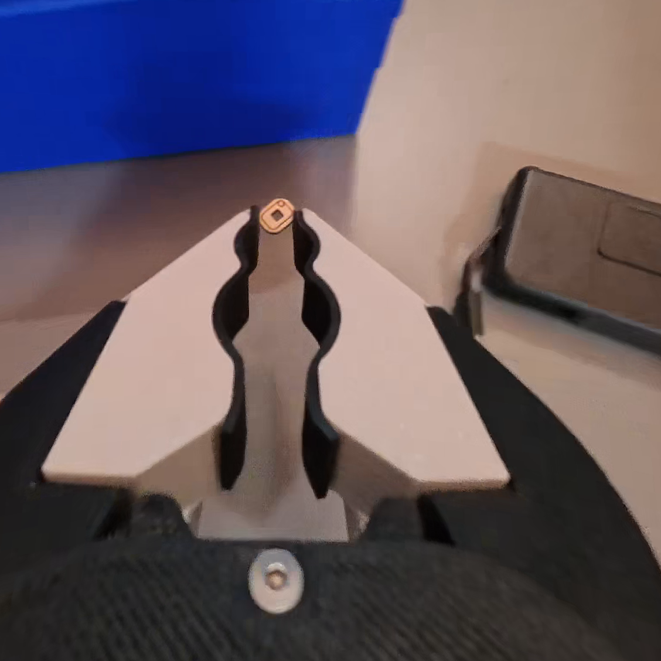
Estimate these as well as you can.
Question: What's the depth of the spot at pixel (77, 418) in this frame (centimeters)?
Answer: 7.1

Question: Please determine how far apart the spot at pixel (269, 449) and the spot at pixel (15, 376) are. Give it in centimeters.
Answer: 11.6

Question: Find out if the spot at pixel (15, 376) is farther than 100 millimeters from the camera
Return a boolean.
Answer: true

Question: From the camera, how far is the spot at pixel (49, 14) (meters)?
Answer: 0.122

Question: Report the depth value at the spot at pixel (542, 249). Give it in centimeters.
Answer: 20.0

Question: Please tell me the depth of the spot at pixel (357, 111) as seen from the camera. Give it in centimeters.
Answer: 20.9

